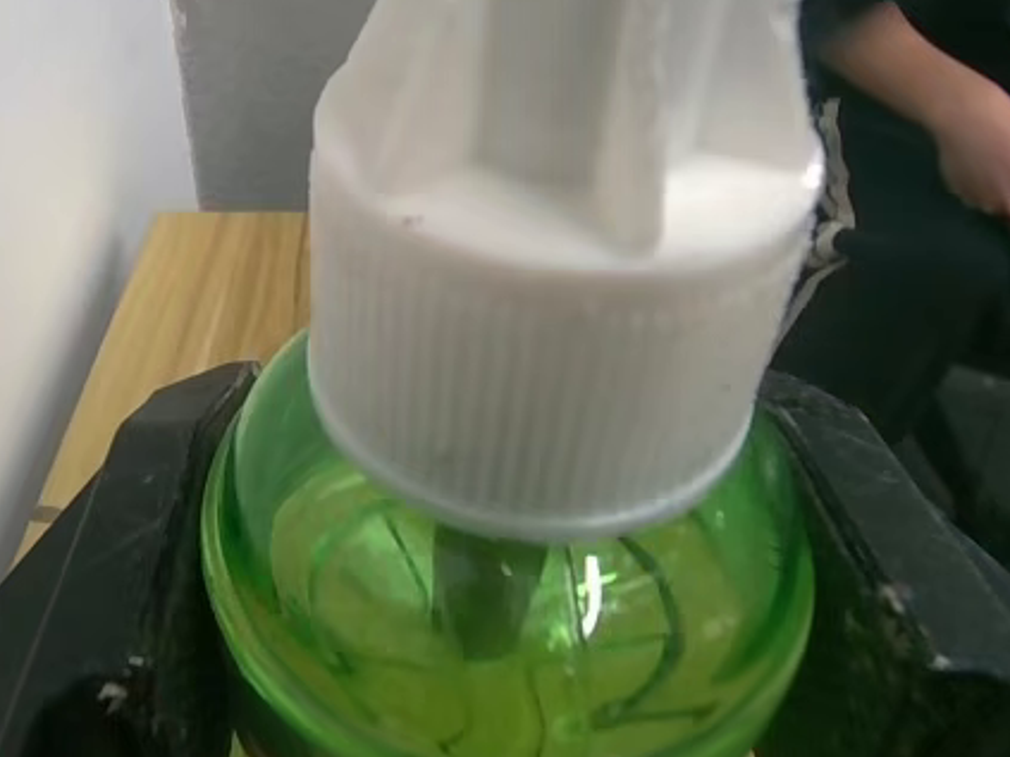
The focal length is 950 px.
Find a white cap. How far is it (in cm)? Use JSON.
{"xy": [569, 158], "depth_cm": 5.3}
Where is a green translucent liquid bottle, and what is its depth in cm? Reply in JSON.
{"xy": [395, 736], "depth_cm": 5.9}
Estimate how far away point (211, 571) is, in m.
0.064
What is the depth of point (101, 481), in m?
0.069
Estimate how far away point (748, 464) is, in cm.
6.5
